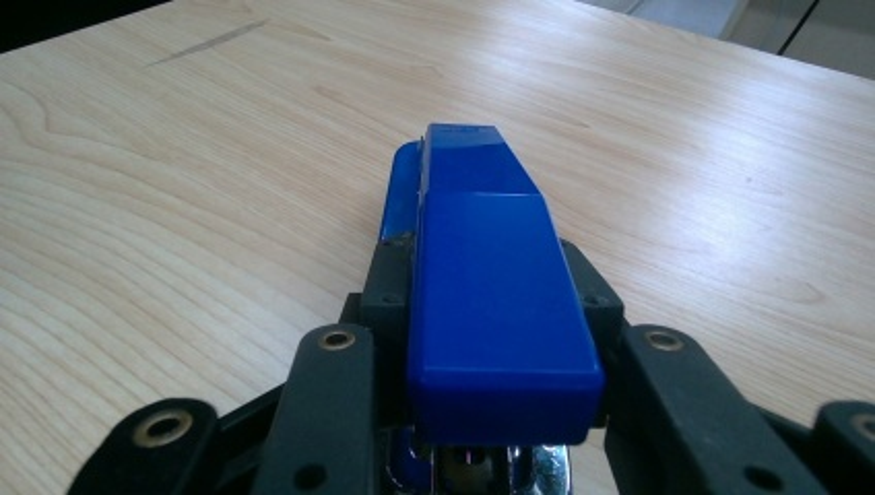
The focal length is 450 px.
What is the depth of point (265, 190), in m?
0.192
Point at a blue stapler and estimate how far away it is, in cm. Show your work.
Position in the image: (481, 300)
Opposite edges: (408, 312), (581, 304)
Size in pixels = √((581 - 408)² + (312 - 304)²) = 173 px
True size ≈ 2.8 cm
Distance = focal length × true size / size in pixels = 450 × 2.8 / 173 = 7.3 cm
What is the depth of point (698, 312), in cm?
16.5
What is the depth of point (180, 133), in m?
0.216
